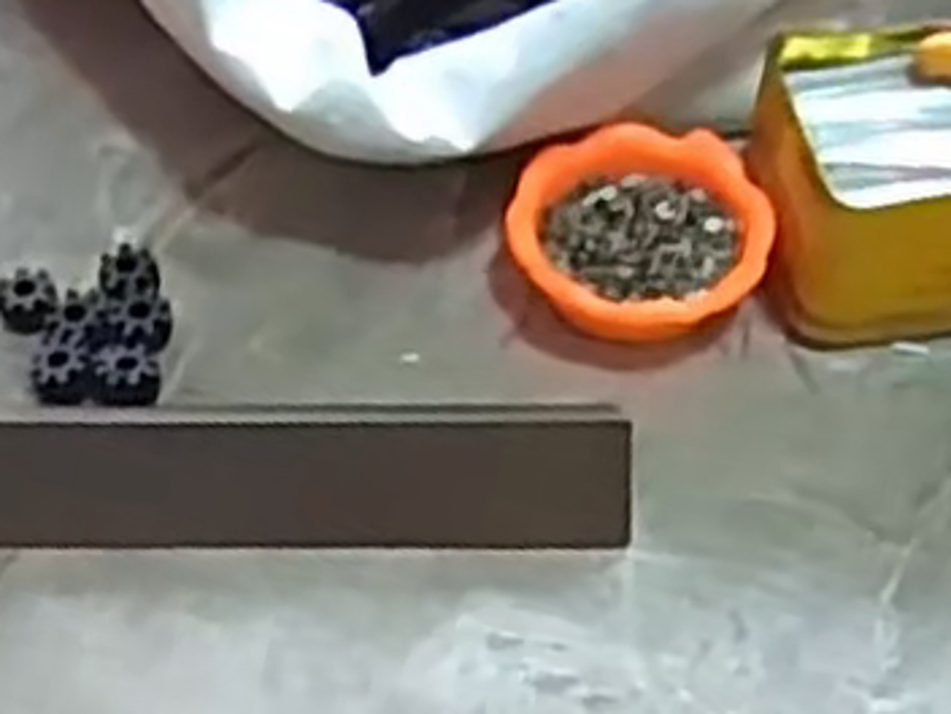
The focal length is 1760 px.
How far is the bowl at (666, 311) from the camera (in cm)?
52.9
